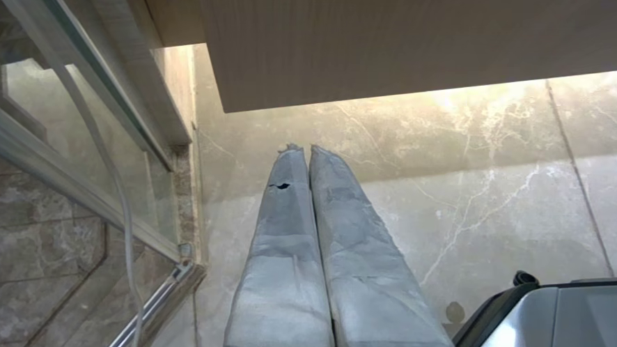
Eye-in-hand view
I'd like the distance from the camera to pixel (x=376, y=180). 24.4 inches
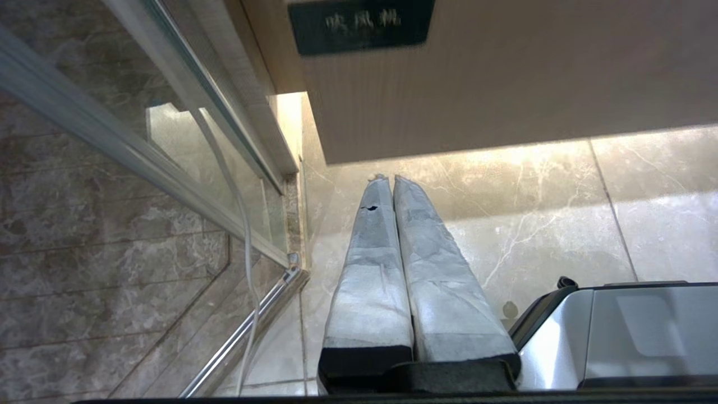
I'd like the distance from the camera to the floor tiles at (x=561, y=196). 23.8 inches
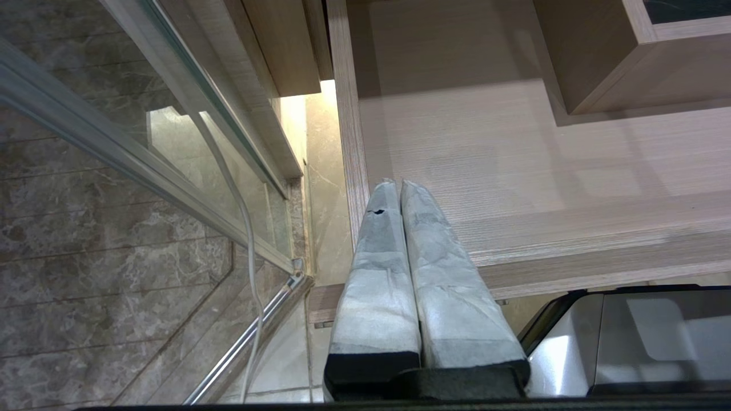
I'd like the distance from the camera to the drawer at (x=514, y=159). 14.4 inches
